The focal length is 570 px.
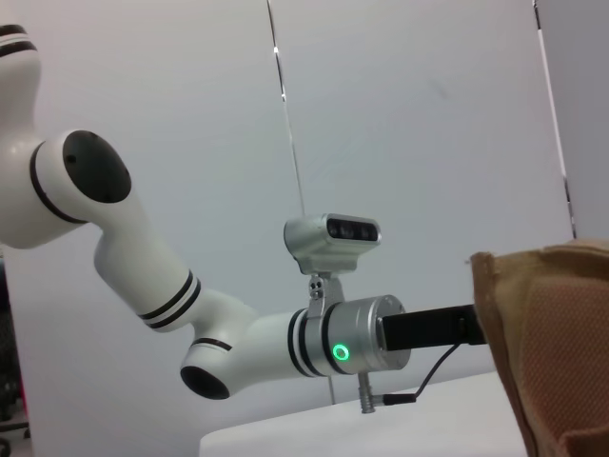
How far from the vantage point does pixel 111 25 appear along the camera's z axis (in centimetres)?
84.4

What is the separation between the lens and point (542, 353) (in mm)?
259

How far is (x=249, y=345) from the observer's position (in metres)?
0.57

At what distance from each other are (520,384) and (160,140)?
69.0 centimetres

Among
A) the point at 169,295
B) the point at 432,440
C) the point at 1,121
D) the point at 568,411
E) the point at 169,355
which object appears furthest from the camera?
the point at 169,355

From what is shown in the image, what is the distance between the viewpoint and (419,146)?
2.886ft

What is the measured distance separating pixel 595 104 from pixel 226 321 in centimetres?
60.7

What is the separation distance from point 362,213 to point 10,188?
514 millimetres

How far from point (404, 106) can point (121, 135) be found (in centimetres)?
42.3

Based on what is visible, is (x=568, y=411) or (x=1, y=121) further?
(x=1, y=121)

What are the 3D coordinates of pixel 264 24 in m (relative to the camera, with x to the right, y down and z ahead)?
(-0.070, -0.308, 0.868)

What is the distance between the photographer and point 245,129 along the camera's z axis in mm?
859

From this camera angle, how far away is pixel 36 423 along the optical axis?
806mm

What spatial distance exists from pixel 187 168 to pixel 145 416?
35.9 centimetres

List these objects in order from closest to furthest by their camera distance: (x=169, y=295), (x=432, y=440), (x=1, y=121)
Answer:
(x=1, y=121)
(x=169, y=295)
(x=432, y=440)

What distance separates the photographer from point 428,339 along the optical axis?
46.9 cm

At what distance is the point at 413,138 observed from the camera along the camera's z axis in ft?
2.88

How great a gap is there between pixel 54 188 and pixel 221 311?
0.675 feet

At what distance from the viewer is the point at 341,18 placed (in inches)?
34.58

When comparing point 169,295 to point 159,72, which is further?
point 159,72

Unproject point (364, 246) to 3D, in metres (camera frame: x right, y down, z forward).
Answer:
(0.052, 0.016, 0.552)

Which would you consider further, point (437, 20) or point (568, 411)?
point (437, 20)

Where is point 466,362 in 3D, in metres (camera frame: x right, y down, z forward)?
(0.234, 0.199, 0.870)
